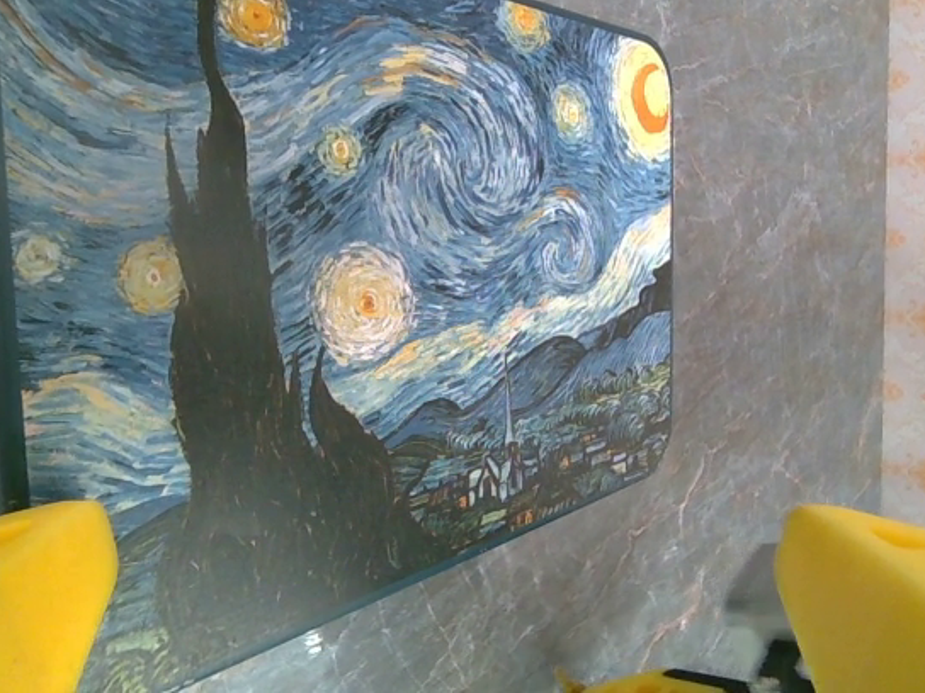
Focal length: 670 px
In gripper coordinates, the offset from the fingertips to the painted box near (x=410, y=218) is seven millimetres left, twenty-five millimetres up and sixty millimetres forward.
